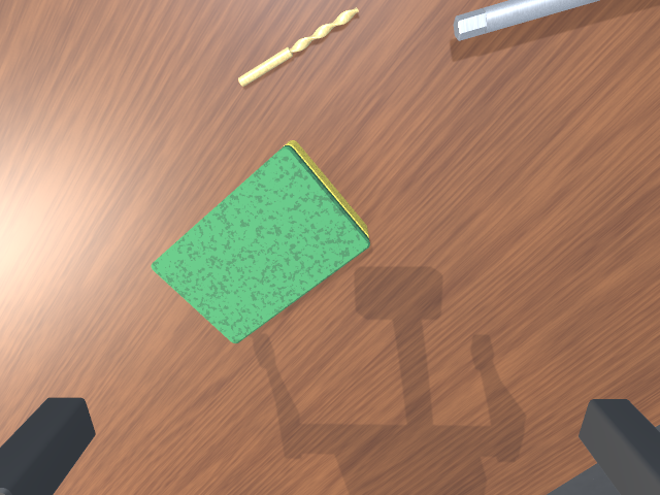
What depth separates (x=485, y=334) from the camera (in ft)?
0.69

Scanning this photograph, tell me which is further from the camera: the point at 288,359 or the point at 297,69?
the point at 288,359

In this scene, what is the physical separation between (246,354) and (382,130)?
14.7 centimetres

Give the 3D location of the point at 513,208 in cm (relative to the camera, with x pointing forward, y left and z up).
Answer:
(18.4, -8.9, 1.9)

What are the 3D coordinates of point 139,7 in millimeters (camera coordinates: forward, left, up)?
(157, 79, 100)

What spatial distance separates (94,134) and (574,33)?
216mm

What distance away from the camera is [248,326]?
18.6cm

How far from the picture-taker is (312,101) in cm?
16.8

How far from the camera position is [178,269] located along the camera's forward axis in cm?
17.5

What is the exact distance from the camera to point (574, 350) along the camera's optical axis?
213 millimetres

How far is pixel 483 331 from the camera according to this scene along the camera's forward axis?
211 millimetres

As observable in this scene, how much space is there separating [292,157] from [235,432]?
0.19 m

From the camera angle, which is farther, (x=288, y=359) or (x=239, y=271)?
(x=288, y=359)

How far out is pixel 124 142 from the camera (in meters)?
0.18

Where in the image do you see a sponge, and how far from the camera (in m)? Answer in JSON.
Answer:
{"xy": [264, 244], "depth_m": 0.169}

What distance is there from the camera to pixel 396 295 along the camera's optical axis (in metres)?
0.20

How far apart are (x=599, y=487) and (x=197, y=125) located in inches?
80.74

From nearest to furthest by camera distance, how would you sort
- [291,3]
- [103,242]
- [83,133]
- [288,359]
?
[291,3]
[83,133]
[103,242]
[288,359]
